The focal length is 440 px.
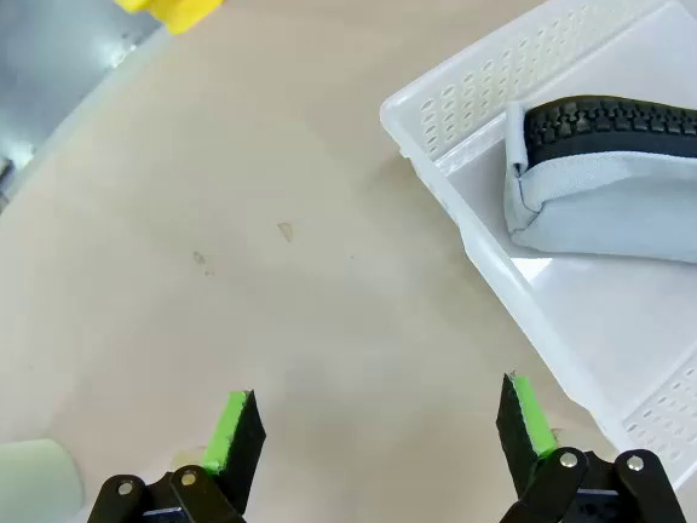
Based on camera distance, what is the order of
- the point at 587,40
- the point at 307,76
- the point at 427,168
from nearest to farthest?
the point at 427,168 → the point at 587,40 → the point at 307,76

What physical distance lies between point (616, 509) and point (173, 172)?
0.997ft

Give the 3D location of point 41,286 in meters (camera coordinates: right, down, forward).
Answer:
(-0.252, 0.018, 0.297)

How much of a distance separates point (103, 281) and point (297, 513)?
0.687 ft

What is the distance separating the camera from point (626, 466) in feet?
0.271

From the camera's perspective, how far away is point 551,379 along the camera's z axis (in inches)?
8.79

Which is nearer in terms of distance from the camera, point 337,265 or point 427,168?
point 427,168

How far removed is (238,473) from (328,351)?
0.459 ft

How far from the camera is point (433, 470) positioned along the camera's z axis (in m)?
0.228

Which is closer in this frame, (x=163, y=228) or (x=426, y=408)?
(x=426, y=408)

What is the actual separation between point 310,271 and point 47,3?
6.396 ft

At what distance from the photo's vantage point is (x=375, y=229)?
0.253 m

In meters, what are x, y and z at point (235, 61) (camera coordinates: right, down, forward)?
(-0.082, -0.147, 0.290)

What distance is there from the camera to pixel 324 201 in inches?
10.29

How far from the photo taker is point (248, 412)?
0.429ft

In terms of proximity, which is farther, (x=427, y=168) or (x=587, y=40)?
(x=587, y=40)

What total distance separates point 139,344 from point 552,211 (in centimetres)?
26.5

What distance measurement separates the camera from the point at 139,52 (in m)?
1.467

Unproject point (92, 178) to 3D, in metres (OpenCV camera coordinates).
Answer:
(-0.201, -0.067, 0.300)

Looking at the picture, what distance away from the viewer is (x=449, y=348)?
0.775ft

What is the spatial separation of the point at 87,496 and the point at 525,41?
0.423 metres

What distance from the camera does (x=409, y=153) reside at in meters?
0.186

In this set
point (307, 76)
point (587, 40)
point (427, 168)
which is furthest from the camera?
point (307, 76)
